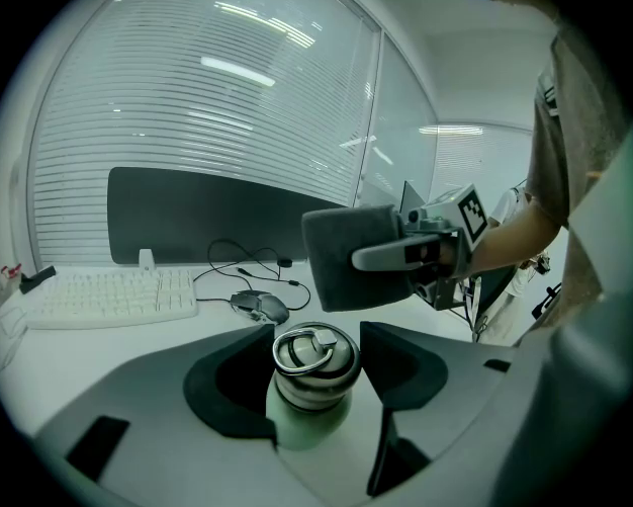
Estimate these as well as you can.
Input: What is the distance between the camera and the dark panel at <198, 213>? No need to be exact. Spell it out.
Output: Thirty-three centimetres.
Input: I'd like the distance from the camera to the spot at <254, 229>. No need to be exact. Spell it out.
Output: Forty-four centimetres.
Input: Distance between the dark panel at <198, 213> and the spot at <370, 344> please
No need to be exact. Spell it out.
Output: Forty-five centimetres.
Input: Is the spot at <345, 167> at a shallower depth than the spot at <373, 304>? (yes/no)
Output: No.
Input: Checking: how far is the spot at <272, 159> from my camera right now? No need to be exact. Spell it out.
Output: Forty-four centimetres.
